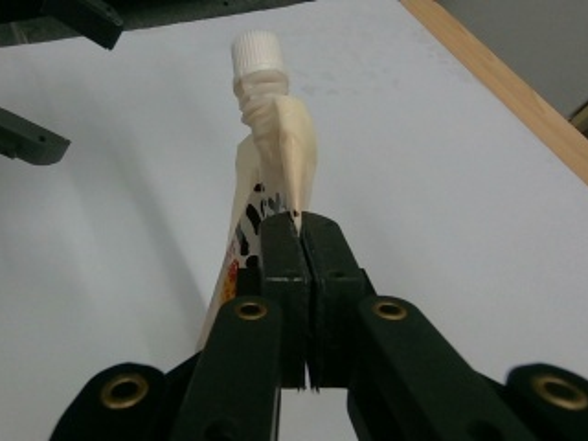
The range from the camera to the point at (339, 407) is 22 centimeters.
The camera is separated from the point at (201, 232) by 26 centimeters.
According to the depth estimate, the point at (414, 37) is 44 centimeters from the camera.
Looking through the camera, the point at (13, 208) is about 24 centimeters away.
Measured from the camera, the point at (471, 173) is 35 centimeters away.
